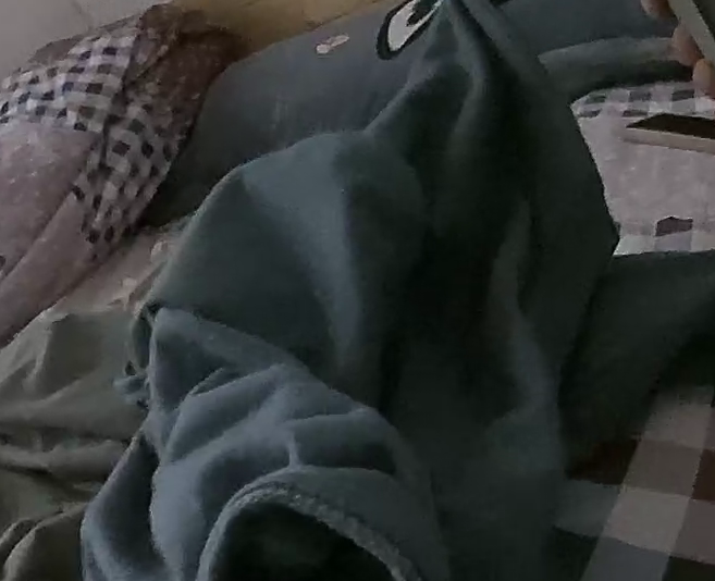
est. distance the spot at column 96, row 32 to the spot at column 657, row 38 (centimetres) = 97.7
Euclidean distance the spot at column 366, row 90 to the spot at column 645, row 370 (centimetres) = 70.6
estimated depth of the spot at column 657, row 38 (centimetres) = 58.1
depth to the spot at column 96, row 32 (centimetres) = 114.0
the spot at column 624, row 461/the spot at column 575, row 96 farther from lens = spot at column 575, row 96
